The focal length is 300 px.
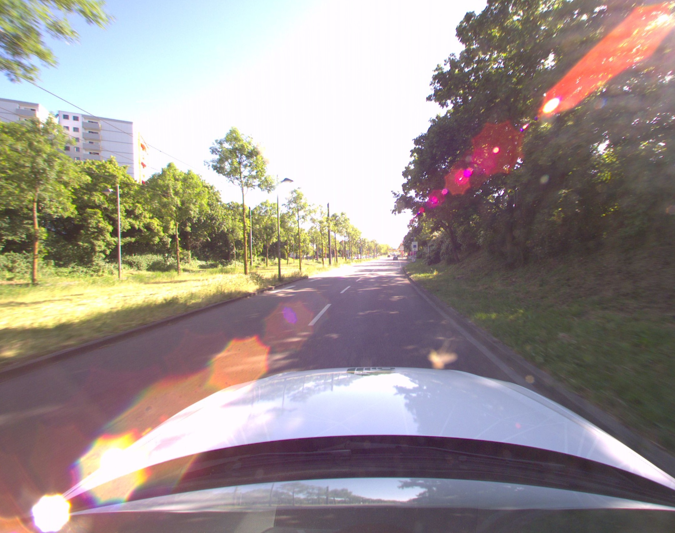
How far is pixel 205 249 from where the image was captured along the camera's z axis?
196 ft

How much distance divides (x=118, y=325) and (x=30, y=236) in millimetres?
29920

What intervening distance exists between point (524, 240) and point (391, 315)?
24.9 feet

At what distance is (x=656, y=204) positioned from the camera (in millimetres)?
6519

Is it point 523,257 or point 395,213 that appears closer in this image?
point 523,257

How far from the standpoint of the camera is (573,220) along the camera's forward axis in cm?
1005

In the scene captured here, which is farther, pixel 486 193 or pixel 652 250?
pixel 486 193

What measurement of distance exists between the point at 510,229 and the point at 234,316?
11.5m

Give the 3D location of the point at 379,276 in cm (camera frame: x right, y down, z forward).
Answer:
(332, 73, 2275)

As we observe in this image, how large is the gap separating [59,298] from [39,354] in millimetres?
11274

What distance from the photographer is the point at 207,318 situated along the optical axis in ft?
26.4

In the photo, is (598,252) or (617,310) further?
(598,252)

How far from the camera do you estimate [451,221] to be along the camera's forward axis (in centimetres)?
1222

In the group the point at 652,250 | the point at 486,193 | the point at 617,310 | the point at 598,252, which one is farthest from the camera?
the point at 486,193

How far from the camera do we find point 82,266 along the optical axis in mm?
31112

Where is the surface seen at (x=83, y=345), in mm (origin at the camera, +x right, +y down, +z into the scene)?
(-4171, 1283, 5468)

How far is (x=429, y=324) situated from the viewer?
6.52 metres

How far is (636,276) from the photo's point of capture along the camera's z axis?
231 inches

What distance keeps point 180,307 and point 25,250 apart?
2920 cm

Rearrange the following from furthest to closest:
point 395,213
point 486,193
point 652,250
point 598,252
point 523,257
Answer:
point 395,213
point 523,257
point 486,193
point 598,252
point 652,250

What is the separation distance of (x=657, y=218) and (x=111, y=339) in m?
12.1

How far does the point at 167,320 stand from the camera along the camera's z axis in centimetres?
740

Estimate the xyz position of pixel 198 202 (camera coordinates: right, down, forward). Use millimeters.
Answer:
(-11293, -5280, 25642)
